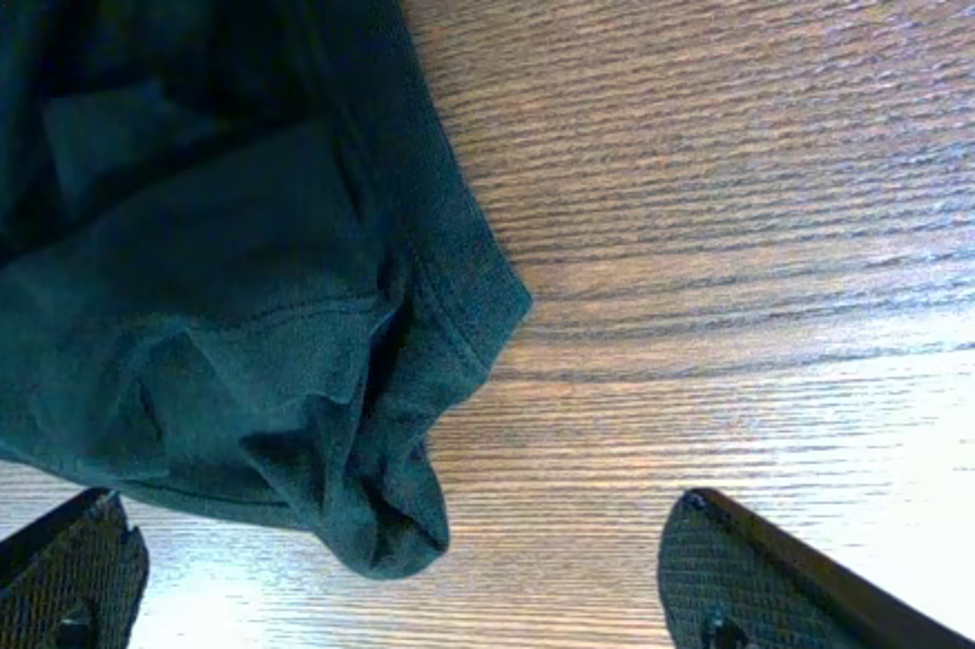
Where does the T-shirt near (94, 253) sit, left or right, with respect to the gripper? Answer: left
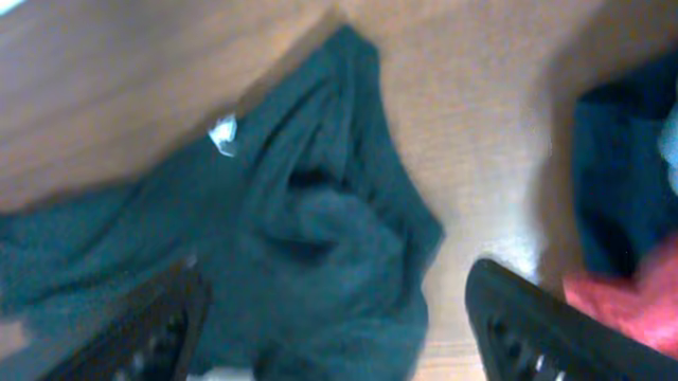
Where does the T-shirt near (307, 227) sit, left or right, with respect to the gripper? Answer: left
